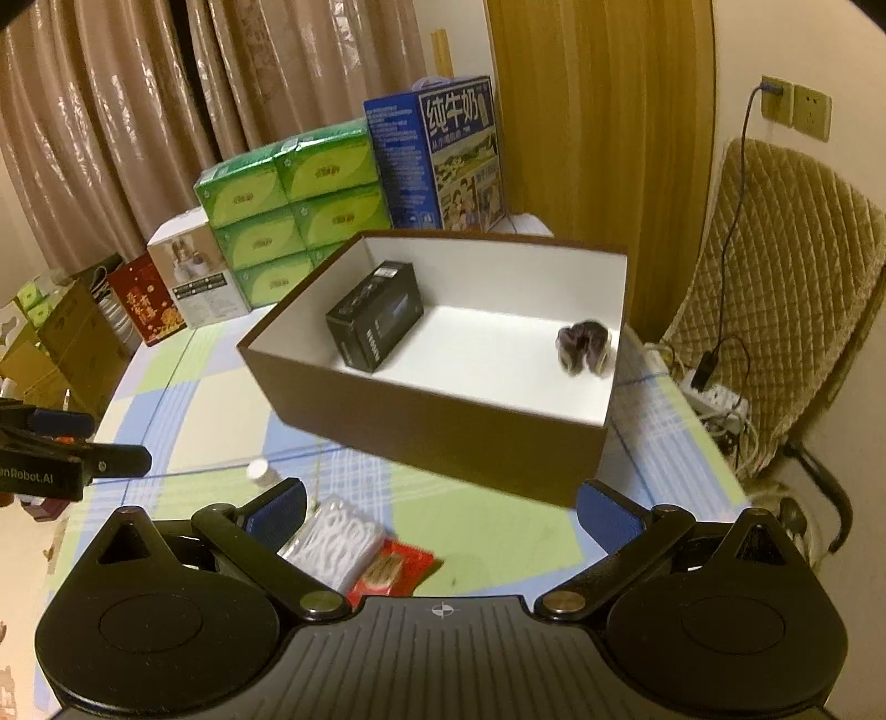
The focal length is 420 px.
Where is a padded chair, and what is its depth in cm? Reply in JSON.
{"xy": [786, 309], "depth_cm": 54.7}
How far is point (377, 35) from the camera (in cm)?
102.8
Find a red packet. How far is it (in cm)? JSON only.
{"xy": [393, 569], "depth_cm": 28.8}
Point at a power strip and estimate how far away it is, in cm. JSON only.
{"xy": [717, 397], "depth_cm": 66.3}
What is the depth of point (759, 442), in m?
0.630
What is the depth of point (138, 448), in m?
0.185
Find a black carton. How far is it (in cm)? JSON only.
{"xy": [375, 323], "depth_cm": 46.3}
